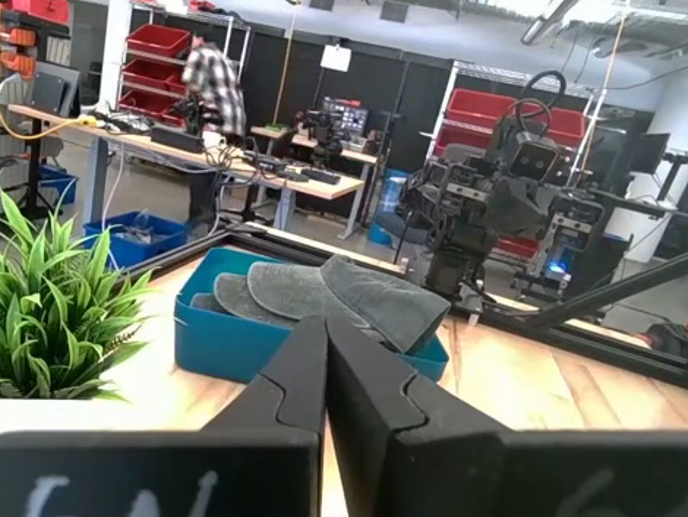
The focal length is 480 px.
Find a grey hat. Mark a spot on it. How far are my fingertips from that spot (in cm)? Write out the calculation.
Where the fingertips would meet: at (326, 341), depth ≈ 11.0 cm
Grey hat: at (347, 290), depth ≈ 46.6 cm
Ahead = object depth - fingertip depth = 46.6 - 11.0 = 35.6 cm
Right of the fingertips ≈ 5.4 cm
Down from the fingertips ≈ 1.3 cm
Distance = √(ahead² + right² + down²) = √(35.6² + 5.4² + 1.3²) = 36.0 cm
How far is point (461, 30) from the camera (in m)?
3.848
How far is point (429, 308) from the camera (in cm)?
44.6
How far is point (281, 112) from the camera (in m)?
3.954
